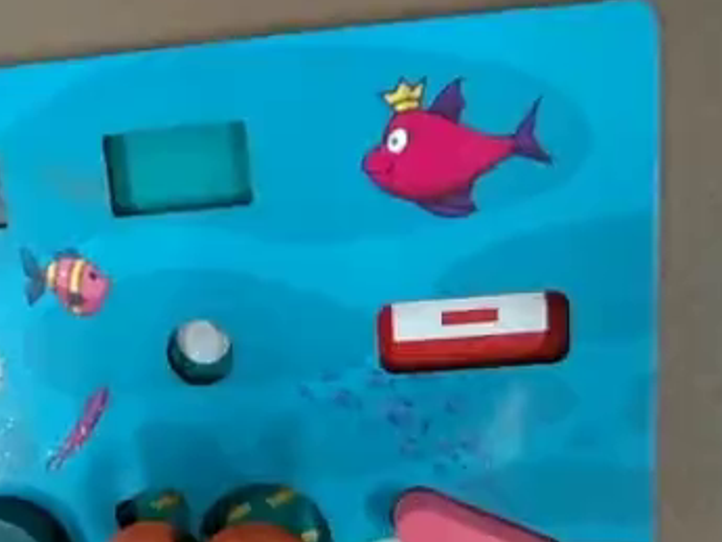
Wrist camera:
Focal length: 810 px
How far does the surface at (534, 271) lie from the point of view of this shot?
The surface at (534, 271) has a depth from the camera of 5.9 inches.
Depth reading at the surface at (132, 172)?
The surface at (132, 172) is at a depth of 5.7 inches.
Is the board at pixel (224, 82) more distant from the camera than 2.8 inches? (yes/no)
yes
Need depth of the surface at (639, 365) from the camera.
The surface at (639, 365) sits 6.0 inches from the camera.
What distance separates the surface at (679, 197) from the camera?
The camera sees the surface at (679, 197) at a depth of 5.9 inches.
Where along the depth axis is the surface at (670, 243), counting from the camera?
The range from the camera to the surface at (670, 243) is 6.0 inches.
